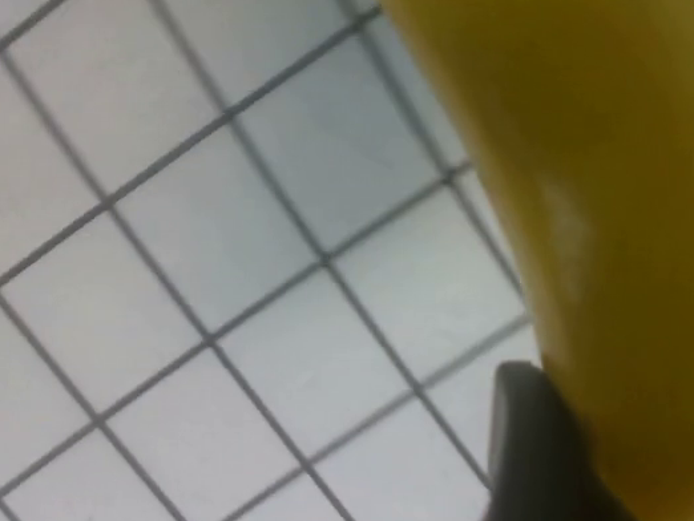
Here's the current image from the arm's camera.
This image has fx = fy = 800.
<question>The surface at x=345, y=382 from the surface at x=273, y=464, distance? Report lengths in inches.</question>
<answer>1.3in</answer>
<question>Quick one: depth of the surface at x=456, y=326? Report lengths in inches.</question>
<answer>9.1in</answer>
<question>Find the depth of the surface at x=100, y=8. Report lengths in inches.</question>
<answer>8.7in</answer>
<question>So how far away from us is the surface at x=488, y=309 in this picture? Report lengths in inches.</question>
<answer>9.0in</answer>
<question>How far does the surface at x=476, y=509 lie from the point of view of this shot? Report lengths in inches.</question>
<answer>9.5in</answer>
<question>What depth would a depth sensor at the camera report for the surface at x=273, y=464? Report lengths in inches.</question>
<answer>9.5in</answer>
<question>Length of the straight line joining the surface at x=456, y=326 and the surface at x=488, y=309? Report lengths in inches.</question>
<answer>0.4in</answer>
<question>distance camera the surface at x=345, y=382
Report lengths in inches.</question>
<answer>9.3in</answer>
